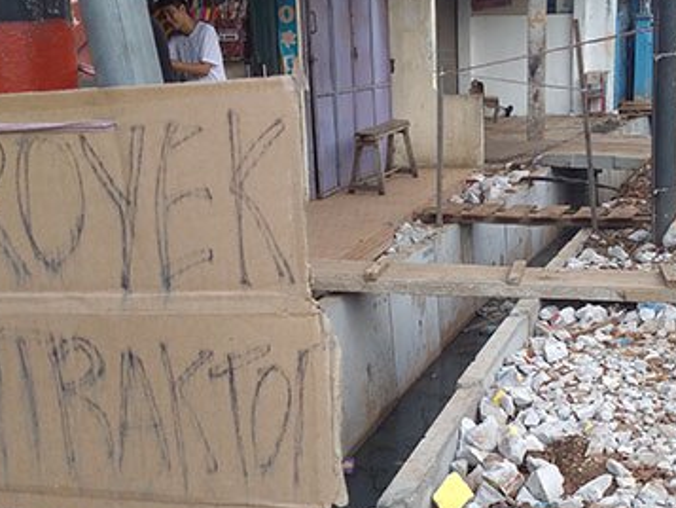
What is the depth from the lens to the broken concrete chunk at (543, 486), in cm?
434.0
